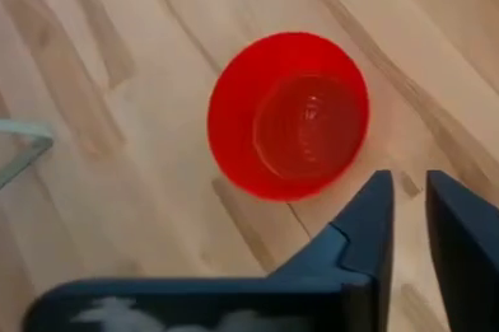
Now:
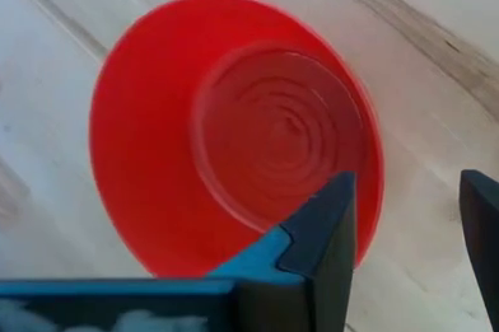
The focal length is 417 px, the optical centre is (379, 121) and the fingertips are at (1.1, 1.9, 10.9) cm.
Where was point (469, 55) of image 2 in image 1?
[420, 93]
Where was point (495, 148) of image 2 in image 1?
[426, 142]
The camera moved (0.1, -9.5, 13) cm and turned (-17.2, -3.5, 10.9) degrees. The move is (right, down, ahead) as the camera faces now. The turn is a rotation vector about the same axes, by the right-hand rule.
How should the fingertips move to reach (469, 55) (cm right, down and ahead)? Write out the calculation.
In image 1: (420, 93)
Lens distortion: small
Corrected for the turn = (420, 93) rotated by (17.2, 3.5, -10.9) degrees = (431, -50)
Shift in y = -50 - 55 = -105 px
Pixels from centre = -50 - 121 = -171 px
Depth = (focal length * move down - pixels from centre * move ahead) / shift = (417 * (-9.5) - (-171) * 13) / (-105) = (-3961.5 - (-2223)) / (-105) = -1738.5 / (-105) = 16.6 cm
Right of the camera = (x - centre x) * depth / focal length = (469 - 379) * 16.6 / 417 = 3.6 cm
Down from the camera = (y - centre y) * depth / focal length = (55 - 121) * 16.6 / 417 = -2.6 cm
From the fingertips = (right, down, depth) - fingertips = (3.6, -2.6, 16.6) - (1.1, 1.9, 10.9) = (2.5, -4.5, 5.7) cm
Between the fingers? no
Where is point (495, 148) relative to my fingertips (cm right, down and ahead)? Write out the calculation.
In image 1: (426, 142)
Lens distortion: small
Corrected for the turn = (426, 142) rotated by (17.2, 3.5, -10.9) degrees = (445, 3)
Shift in y = 3 - 148 = -145 px
Pixels from centre = 3 - 121 = -118 px
Depth = (focal length * move down - pixels from centre * move ahead) / shift = (417 * (-9.5) - (-118) * 13) / (-145) = (-3961.5 - (-1534)) / (-145) = -2427.5 / (-145) = 16.7 cm
Right of the camera = (x - centre x) * depth / focal length = (495 - 379) * 16.7 / 417 = 4.6 cm
Down from the camera = (y - centre y) * depth / focal length = (148 - 121) * 16.7 / 417 = 1.1 cm
From the fingertips = (right, down, depth) - fingertips = (4.6, 1.1, 16.7) - (1.1, 1.9, 10.9) = (3.5, -0.8, 5.8) cm
Between the fingers? no
